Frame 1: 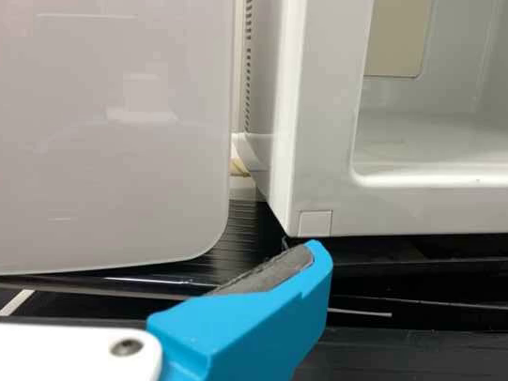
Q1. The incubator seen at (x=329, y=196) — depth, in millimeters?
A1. 234 mm.

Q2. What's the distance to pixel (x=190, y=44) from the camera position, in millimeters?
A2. 219 mm.

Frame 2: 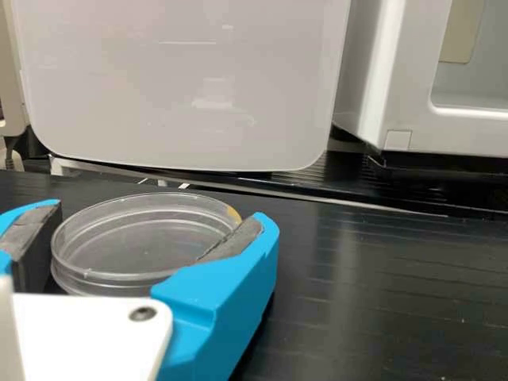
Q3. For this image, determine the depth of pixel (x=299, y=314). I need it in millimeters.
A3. 150 mm.

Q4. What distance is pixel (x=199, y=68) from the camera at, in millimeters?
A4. 294 mm.

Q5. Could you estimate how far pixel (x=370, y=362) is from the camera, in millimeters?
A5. 130 mm.

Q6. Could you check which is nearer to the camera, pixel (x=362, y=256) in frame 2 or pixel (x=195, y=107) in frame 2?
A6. Pixel (x=362, y=256) in frame 2.

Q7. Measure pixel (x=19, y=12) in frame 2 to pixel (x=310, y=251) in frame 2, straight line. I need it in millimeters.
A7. 282 mm.

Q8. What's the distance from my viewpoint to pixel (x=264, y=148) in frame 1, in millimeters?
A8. 281 mm.

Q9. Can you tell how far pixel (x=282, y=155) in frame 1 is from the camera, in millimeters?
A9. 241 mm.

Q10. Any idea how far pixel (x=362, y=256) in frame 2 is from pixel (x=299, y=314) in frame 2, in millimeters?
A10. 64 mm.

